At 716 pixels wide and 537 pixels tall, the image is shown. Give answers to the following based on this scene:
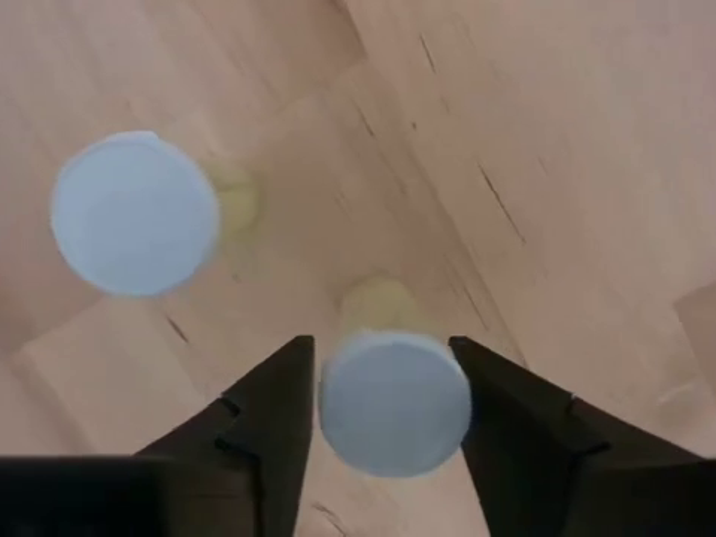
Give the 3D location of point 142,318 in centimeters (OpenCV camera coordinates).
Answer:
(-6.5, 1.5, 14.2)

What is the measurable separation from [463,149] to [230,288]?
78 millimetres

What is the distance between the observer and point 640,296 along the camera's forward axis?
0.475ft

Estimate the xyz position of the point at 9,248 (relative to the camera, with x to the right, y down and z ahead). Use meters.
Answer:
(-0.103, -0.006, 0.137)

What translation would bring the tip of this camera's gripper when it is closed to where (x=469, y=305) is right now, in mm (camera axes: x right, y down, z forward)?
(26, -8, 34)

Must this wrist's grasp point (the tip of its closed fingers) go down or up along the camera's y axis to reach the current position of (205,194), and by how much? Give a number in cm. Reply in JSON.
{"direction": "up", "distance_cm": 3.0}

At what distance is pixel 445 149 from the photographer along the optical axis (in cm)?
13.5

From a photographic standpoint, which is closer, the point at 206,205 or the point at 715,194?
the point at 206,205

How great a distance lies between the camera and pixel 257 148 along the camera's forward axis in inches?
5.25

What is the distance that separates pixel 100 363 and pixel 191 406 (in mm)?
31

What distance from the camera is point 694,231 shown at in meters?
0.141

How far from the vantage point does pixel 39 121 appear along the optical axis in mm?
131

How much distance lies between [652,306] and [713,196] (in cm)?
3.5

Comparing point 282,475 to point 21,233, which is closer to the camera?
point 282,475

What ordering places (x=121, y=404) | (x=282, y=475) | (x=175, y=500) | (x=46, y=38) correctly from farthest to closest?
1. (x=121, y=404)
2. (x=46, y=38)
3. (x=282, y=475)
4. (x=175, y=500)

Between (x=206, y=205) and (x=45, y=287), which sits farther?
(x=45, y=287)

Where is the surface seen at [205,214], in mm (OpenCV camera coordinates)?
(-24, -9, 76)

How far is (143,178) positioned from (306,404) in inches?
1.89

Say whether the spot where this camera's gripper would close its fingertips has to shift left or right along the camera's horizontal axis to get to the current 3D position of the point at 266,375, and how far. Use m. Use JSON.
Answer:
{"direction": "left", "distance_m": 0.023}

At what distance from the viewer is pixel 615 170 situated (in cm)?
13.7

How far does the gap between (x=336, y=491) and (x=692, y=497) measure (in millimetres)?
129

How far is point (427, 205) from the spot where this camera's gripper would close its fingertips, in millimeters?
48

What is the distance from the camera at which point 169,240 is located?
2.98 inches

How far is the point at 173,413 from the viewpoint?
0.487ft

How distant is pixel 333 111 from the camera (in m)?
0.132

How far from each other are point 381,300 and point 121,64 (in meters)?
0.095

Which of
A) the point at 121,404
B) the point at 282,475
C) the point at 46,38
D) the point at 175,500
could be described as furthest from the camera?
the point at 121,404
